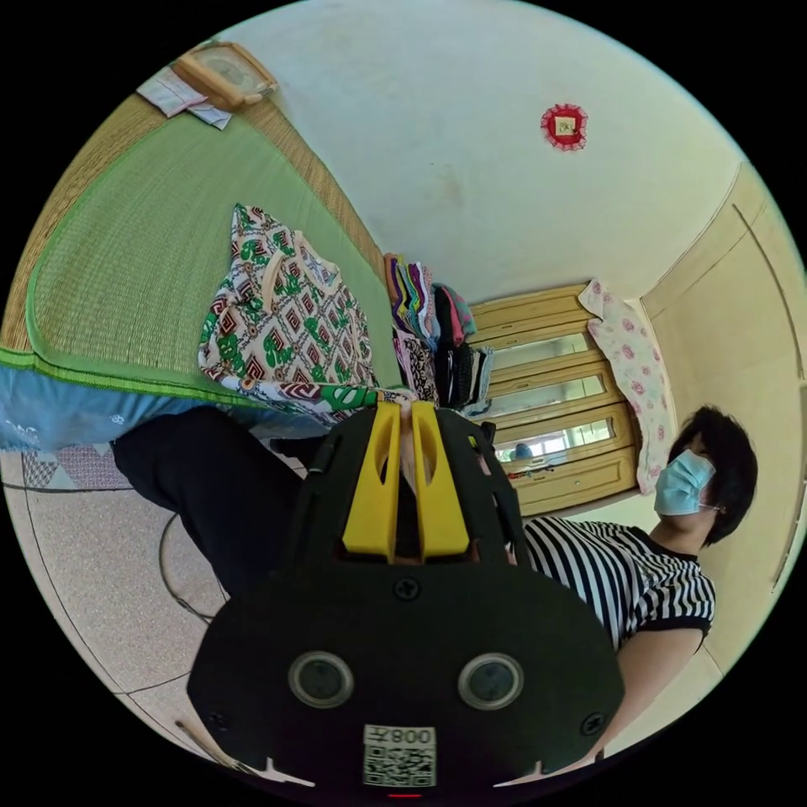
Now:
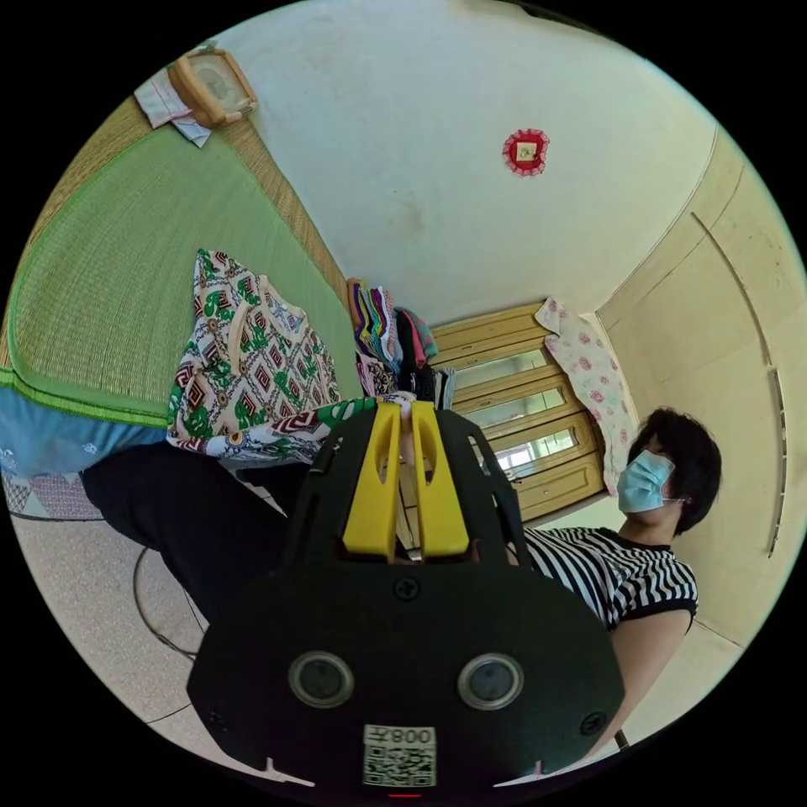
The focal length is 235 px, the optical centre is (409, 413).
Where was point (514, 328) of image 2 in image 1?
[557, 309]
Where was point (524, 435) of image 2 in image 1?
[560, 421]
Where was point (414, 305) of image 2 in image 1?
[453, 281]
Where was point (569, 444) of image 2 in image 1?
[605, 435]
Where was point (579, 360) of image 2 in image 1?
[622, 347]
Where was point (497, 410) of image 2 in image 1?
[534, 394]
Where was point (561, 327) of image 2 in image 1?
[605, 311]
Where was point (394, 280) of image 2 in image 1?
[433, 254]
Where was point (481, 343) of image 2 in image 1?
[521, 323]
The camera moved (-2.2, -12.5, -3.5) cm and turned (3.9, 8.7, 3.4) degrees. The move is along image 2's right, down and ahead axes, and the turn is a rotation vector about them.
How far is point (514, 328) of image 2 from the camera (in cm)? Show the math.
Same point in image 1: (557, 309)
Lens distortion: too large to triangulate
Estimated depth ≈ 374.1 cm
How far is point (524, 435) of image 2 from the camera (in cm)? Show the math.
Same point in image 1: (560, 421)
Lens distortion: too large to triangulate
Estimated depth ≈ 361.8 cm
